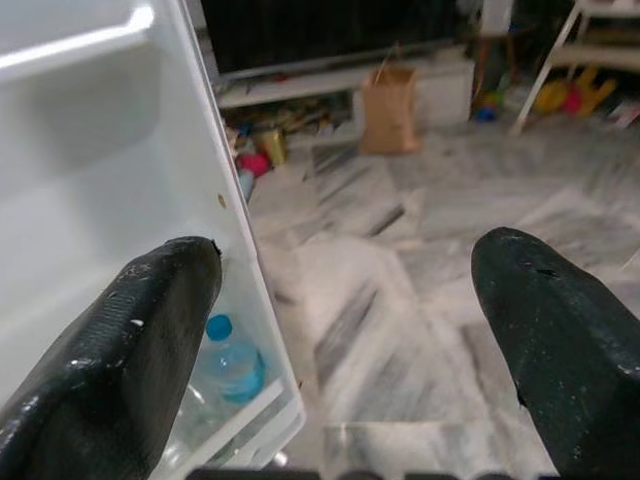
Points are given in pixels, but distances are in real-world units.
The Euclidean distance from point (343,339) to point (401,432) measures 273 millimetres.
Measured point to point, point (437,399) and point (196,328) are 951 millimetres apart.
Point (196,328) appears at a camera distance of 84 millimetres.
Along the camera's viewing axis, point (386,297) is 1183 millimetres out.
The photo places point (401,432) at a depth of 881 millimetres.
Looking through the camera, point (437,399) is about 928 millimetres away.
